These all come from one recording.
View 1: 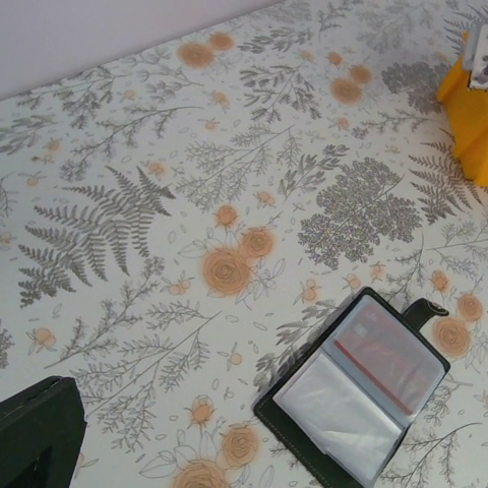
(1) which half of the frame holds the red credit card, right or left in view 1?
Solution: Right
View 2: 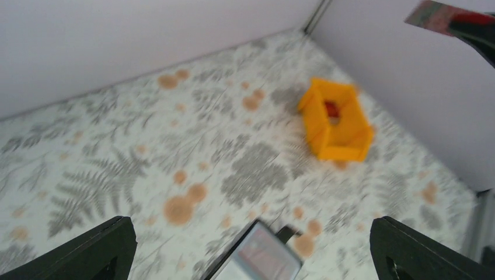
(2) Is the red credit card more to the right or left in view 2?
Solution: Right
